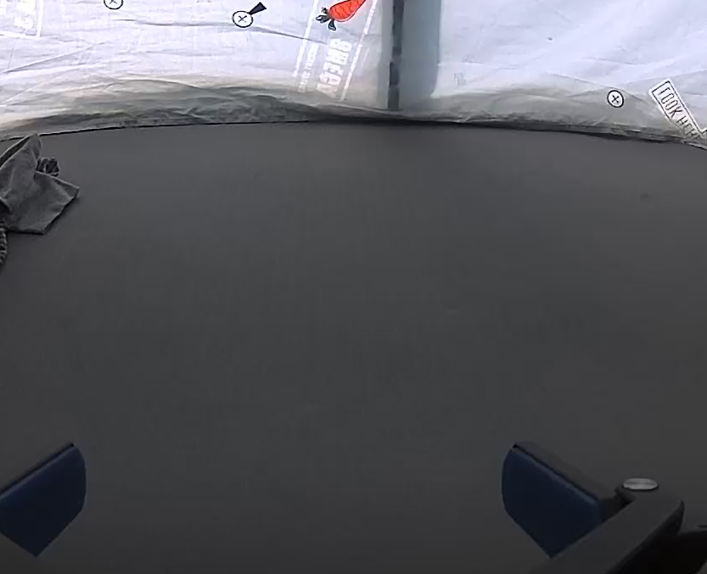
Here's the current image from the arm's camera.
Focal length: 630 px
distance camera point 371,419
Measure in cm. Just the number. 49.5
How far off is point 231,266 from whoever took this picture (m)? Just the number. 0.647
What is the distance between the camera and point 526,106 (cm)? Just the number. 96.8
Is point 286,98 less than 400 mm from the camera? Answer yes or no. No.
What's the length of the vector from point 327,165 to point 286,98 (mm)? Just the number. 193
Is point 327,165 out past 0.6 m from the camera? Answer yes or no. Yes.
